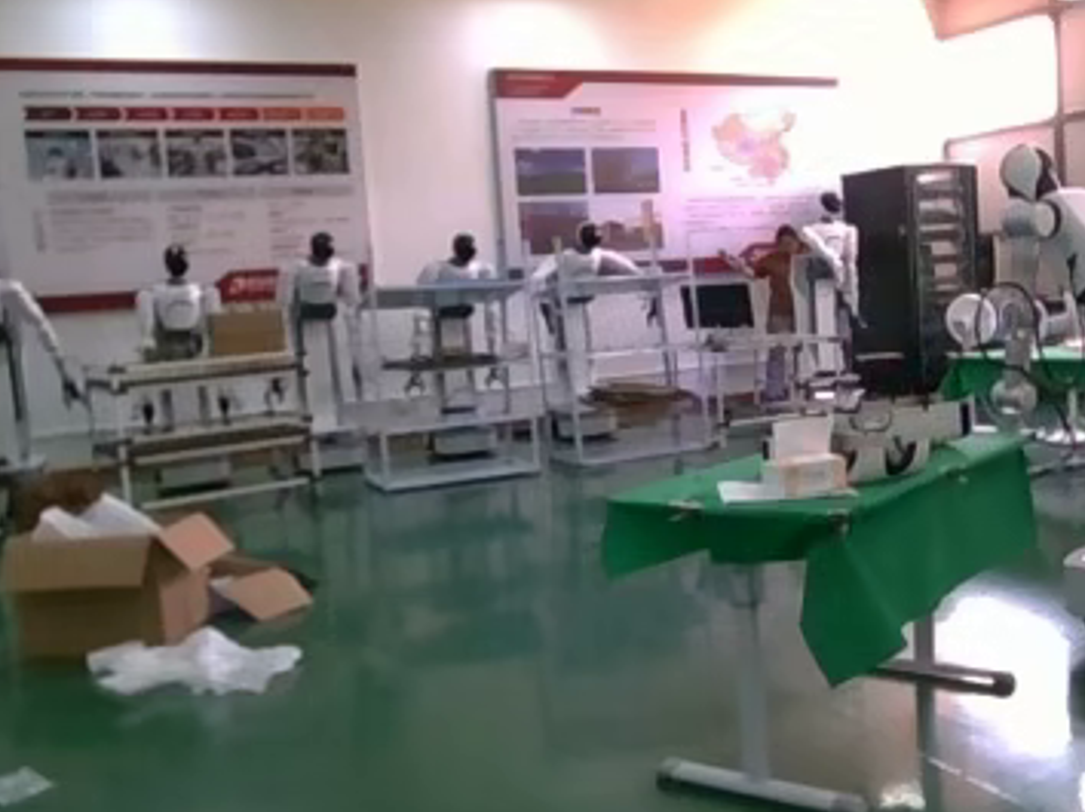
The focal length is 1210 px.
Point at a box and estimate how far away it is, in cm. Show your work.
Position in the image: (84, 599)
Opposite edges: (112, 537), (125, 641)
Apparent size = sqrt((125 - 112)**2 + (641 - 537)**2) = 105 px
Physical size ~ 36.7 cm
Depth = focal length * physical size / apparent size = 1210 * 36.7 / 105 = 422.9 cm
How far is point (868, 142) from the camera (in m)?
9.989
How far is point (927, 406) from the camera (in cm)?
301.2
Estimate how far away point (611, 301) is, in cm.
844.0
